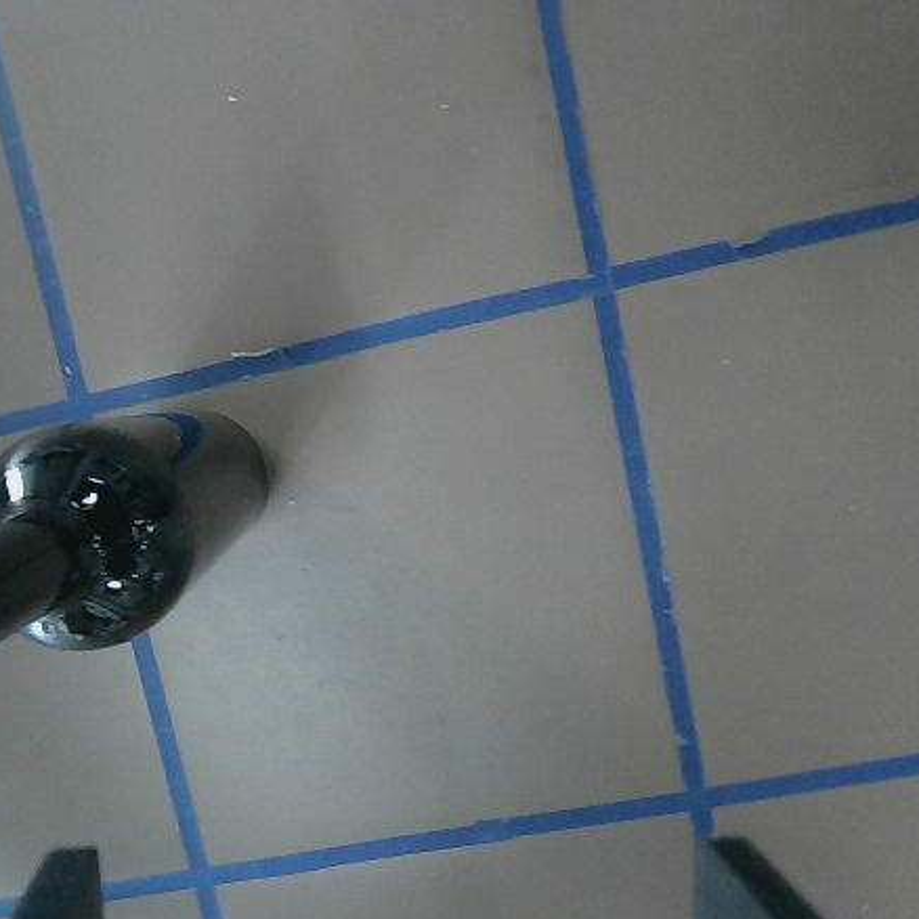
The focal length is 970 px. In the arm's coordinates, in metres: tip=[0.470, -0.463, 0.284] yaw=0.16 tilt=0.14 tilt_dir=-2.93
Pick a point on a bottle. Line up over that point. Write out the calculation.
Bottle: at (93, 523)
Spot straight below the gripper: (435, 566)
Error right in the picture: about -0.095 m
Error up in the picture: about 0.042 m
Picture right, in the arm's axes = (cos(yaw), sin(yaw)) = (cos(0.16), sin(0.16)) = (0.987, 0.159)
Picture up, in the arm's axes = (-sin(yaw), cos(yaw)) = (-0.159, 0.987)
Move = error right * picture right + error up * picture up = -0.095 * (0.987, 0.159) + 0.042 * (-0.159, 0.987) = (-0.100, 0.026) m
New position = tip + move = (0.470, -0.463) + (-0.100, 0.026) = (0.370, -0.437) m
Distance to move = sqrt((-0.100)^2 + 0.026^2) = 0.103 m
Already lined up (within 0.02 m)? 0.103 >= 0.02, so no
